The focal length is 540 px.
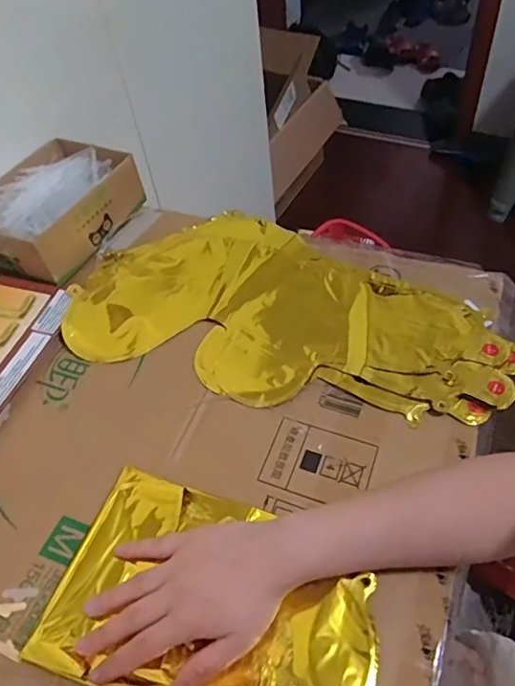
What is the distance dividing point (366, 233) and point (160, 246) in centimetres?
50.3

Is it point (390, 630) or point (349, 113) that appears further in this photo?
point (349, 113)

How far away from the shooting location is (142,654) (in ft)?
1.239

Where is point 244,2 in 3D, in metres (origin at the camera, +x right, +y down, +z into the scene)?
(-0.026, -0.693, 1.068)

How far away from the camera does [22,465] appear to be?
19.46 inches

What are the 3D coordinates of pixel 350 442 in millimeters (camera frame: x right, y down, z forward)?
(84, 89, 479)

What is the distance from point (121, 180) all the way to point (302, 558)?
488mm

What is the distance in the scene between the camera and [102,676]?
1.238ft

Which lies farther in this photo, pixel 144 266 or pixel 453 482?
pixel 144 266

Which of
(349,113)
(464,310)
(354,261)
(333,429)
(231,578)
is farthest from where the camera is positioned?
(349,113)

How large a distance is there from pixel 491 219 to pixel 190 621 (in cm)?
202.5

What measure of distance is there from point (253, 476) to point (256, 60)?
103.4 centimetres

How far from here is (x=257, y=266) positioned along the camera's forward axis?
2.040 feet

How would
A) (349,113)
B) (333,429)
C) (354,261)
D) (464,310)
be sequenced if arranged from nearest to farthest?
(333,429), (464,310), (354,261), (349,113)

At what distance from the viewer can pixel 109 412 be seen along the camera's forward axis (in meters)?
0.518

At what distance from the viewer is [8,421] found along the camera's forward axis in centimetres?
52.5

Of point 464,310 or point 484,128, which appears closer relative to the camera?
point 464,310

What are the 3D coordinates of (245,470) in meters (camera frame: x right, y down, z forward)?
(-0.010, 0.110, 0.469)

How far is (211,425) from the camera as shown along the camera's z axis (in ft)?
1.632

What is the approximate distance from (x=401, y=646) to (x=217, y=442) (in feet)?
0.701

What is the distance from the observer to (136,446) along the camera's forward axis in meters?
0.492

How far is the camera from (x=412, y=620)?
39.0 cm

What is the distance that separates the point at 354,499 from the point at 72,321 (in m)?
0.356
